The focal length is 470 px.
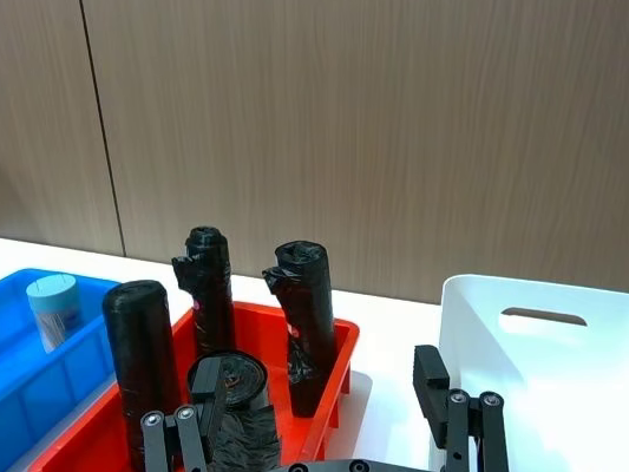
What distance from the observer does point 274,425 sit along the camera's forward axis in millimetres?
245

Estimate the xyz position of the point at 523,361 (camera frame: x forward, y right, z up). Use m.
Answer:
(0.472, 0.210, -0.126)

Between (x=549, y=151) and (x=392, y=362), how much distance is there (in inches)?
11.73

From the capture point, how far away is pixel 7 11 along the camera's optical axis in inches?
25.40

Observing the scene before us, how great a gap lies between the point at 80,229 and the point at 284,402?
0.516 m

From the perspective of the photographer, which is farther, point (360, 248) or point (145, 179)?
point (145, 179)

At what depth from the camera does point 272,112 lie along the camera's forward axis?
601 millimetres

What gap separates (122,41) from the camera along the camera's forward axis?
2.035 feet

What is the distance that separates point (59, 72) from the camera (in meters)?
0.666

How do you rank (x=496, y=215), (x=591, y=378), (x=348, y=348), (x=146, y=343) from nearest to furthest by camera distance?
(x=146, y=343) → (x=348, y=348) → (x=591, y=378) → (x=496, y=215)

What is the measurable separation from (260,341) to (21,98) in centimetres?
55.1

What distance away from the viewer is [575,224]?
549 millimetres

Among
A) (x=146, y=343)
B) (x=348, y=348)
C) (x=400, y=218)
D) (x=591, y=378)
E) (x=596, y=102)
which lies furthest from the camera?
(x=400, y=218)

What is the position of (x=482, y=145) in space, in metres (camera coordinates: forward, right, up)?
(0.543, 0.196, 0.106)

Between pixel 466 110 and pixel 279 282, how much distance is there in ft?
1.011

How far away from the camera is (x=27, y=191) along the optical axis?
77.9cm

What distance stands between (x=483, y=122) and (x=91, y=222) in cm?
62.1

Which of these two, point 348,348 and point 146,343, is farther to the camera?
point 348,348

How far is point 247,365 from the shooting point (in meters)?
0.262

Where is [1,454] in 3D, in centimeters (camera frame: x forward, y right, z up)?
(37.9, -25.5, -17.9)

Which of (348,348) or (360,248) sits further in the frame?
(360,248)

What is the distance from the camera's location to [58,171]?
742 millimetres

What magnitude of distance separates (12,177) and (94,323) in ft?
1.530
